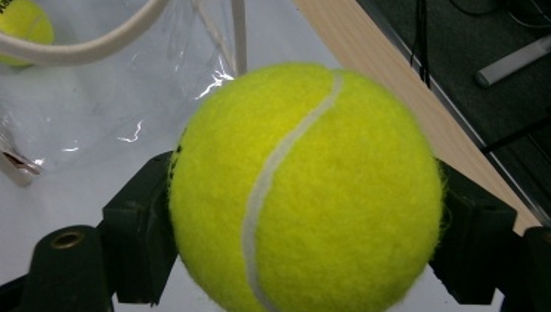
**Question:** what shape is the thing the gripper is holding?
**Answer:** It's round, like a sphere.

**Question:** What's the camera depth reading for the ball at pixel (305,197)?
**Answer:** 5.7 cm

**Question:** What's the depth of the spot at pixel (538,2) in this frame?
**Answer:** 141.3 cm

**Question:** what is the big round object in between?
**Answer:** It's between the two black gripper jaws.

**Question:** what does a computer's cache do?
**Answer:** It keeps frequently used data close at hand so it can be accessed faster.

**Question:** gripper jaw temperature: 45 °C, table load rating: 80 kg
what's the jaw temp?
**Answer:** 45 °C

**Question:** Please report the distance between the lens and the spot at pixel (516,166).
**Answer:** 113.8 cm

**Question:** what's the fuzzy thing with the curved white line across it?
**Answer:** a tennis ball

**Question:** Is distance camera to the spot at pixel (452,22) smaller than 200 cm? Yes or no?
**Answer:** yes

